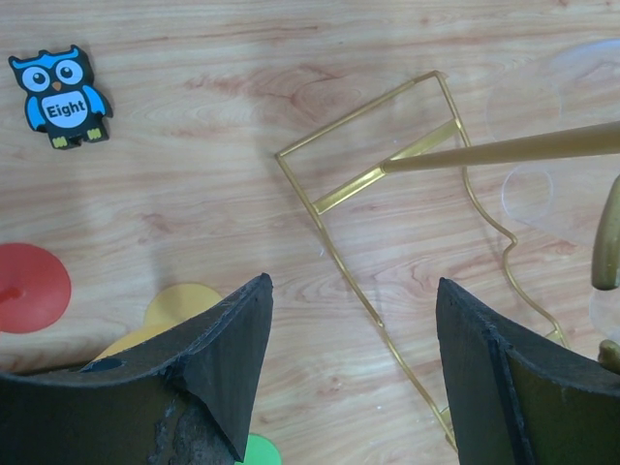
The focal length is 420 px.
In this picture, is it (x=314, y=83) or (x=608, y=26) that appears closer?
(x=314, y=83)

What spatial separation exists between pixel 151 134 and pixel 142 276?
0.398ft

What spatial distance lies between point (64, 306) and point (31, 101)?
0.539 ft

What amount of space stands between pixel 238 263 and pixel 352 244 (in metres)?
0.106

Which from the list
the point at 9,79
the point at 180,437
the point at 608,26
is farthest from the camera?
the point at 608,26

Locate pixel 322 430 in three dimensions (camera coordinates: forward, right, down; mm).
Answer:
(420, 13, 200)

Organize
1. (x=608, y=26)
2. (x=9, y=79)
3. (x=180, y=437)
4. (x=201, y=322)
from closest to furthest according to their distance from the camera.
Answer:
1. (x=180, y=437)
2. (x=201, y=322)
3. (x=9, y=79)
4. (x=608, y=26)

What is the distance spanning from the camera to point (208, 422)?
8.6 centimetres

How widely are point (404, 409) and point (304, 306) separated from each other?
15.7 cm

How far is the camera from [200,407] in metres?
0.081

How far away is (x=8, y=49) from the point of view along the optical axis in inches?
13.51

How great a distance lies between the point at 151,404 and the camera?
0.206 feet

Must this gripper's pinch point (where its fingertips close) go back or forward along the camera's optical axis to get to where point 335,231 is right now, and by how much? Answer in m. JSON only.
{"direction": "forward", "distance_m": 0.246}

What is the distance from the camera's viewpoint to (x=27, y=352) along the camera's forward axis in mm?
375

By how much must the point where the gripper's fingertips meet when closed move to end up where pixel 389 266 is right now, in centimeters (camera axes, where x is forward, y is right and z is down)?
(25.8, 6.4, 1.5)

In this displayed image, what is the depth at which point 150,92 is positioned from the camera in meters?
0.359

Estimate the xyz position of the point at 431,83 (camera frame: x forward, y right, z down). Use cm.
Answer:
(38.7, 11.6, -14.1)

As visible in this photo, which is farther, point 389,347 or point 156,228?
point 389,347

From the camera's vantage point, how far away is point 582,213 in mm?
426

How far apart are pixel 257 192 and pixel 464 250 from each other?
0.701ft

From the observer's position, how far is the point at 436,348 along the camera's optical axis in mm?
424

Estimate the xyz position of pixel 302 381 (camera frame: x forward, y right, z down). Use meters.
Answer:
(0.410, -0.006, 0.145)

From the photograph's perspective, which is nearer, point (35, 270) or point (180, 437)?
point (180, 437)

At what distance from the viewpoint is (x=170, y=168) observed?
369 mm

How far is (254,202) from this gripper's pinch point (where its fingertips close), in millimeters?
246

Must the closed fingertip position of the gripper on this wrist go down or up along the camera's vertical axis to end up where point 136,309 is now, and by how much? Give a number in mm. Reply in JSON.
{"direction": "down", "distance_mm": 48}

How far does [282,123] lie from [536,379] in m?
0.339
